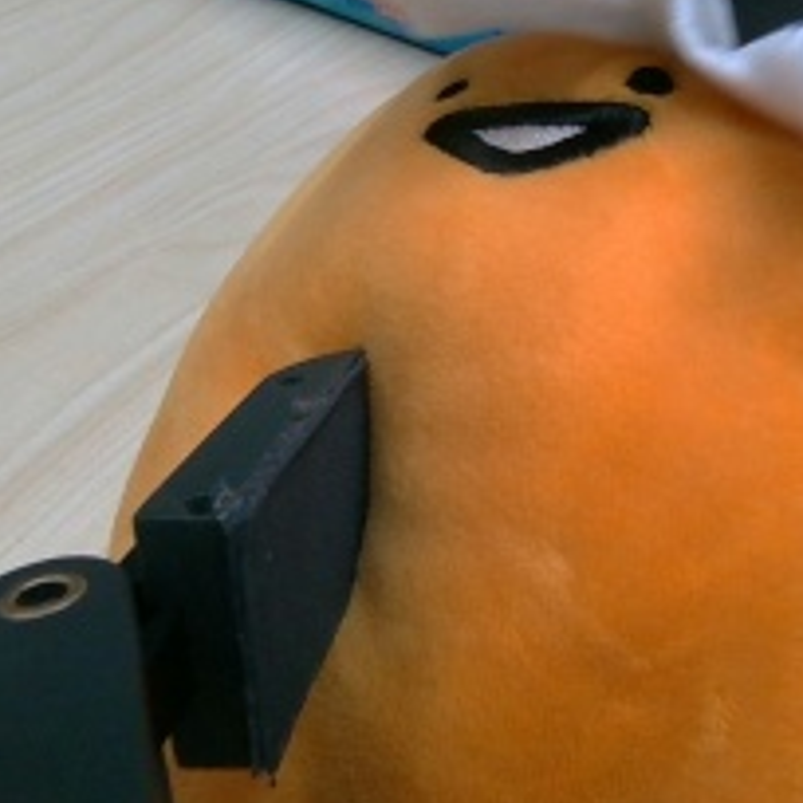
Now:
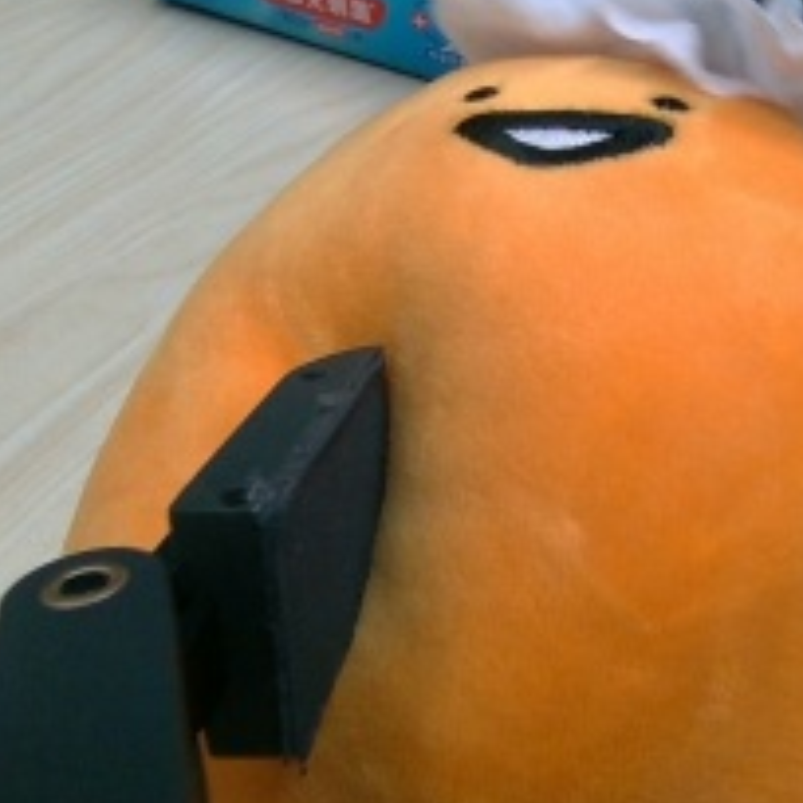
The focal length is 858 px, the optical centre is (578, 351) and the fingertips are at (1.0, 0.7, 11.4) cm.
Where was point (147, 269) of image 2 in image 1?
[212, 239]
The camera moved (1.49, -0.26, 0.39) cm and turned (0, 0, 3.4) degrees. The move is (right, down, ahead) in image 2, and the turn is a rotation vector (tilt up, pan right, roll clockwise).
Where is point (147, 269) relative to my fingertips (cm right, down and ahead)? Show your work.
Match in image 1: (212, 239)
Lens distortion: small
Without the rotation = (212, 239) rotated by (0, 0, -3.4) degrees = (206, 261)
Shift in x = 206 - 147 = 59 px
Pixels from centre = 206 - 578 = -372 px
Depth = (focal length × move right - pixels from centre × move ahead) / shift = (858 × 1.49 - (-372) × 0.39) / 59 = (1278.42 - (-145.08)) / 59 = 1423.5 / 59 = 24.1 cm
Right of the camera = (x - centre x) × depth / focal length = (147 - 578) × 24.1 / 858 = -12.1 cm
Down from the camera = (y - centre y) × depth / focal length = (269 - 351) × 24.1 / 858 = -2.3 cm
Offset = (right, down, depth) - fingertips = (-12.1, -2.3, 24.1) - (1.0, 0.7, 11.4) = (-13.1, -3.0, 12.7) cm
Would the fingertips close on that exact spot? no
